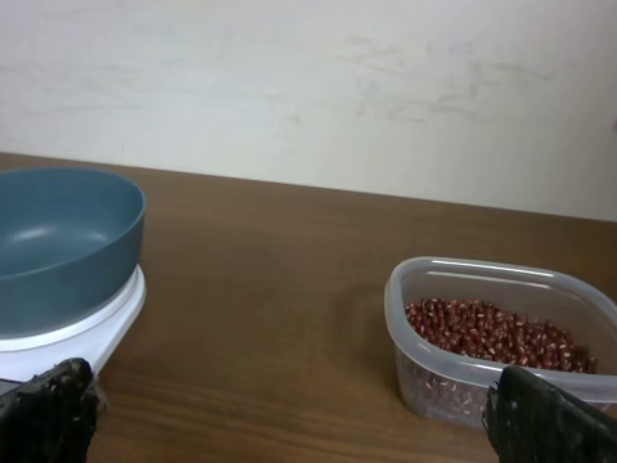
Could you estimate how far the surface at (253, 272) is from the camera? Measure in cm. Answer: 42.9
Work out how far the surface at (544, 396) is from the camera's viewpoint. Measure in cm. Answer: 7.8
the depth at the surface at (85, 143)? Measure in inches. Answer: 25.2
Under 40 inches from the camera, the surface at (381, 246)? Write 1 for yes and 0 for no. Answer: 1
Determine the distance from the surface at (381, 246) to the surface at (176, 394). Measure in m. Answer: 0.286
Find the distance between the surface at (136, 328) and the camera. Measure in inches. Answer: 13.5
